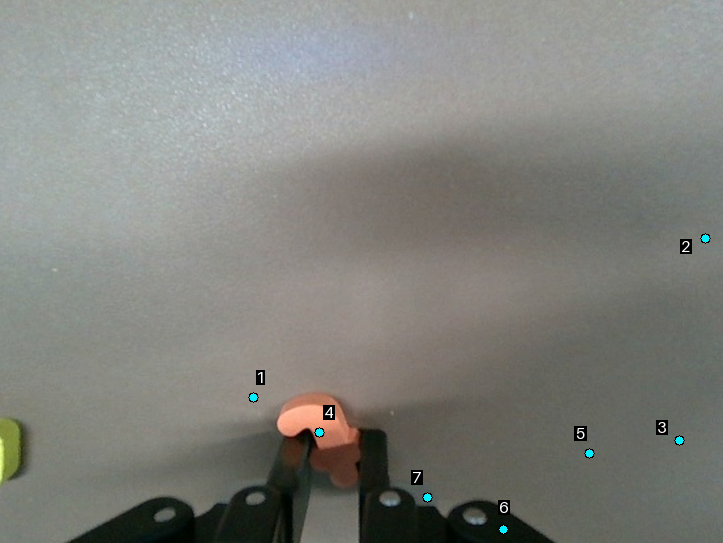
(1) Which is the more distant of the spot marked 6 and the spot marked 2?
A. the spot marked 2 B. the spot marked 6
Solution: A
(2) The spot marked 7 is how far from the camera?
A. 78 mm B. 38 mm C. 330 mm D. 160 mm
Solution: D
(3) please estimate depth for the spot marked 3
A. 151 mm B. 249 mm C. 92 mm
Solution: A
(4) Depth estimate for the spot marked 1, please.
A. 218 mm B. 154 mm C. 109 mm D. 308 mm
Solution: B
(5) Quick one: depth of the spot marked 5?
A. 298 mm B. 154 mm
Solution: B
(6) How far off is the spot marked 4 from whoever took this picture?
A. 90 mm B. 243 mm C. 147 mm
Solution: C
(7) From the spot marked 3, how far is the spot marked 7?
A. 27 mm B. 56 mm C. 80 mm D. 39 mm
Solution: C
